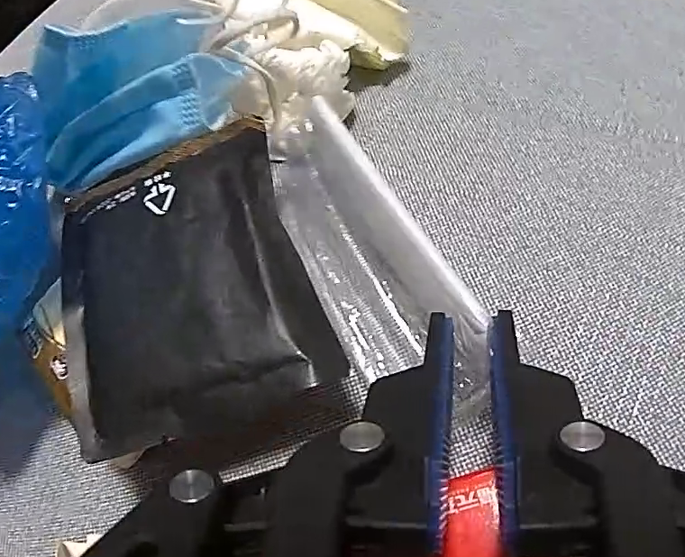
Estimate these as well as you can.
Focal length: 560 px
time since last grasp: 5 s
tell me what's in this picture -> a black gripper is reaching toward a pile of litter on a grey textured surface, including a black pouch, a blue face mask, clear plastic and part of a blue plastic bag.
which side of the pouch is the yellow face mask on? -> the mask is blue, not yellow, and it's above the pouch
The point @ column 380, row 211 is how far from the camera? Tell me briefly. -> Somewhere near 14.8 cm.
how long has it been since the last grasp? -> it's been 5 seconds since the last grasp.
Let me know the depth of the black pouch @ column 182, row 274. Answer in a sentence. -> Its depth is about 13.9 cm.
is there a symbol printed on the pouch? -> yes, there's a white triangular symbol with arrows near its top edge.
